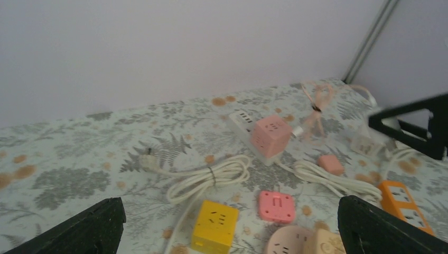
Prompt: The white power strip at (240, 121) or the pink adapter at (276, 202): which one is farther away from the camera?
Response: the white power strip

Prompt: What's the pink adapter at (276, 202)'s width? No need to be exact.
Response: 68 mm

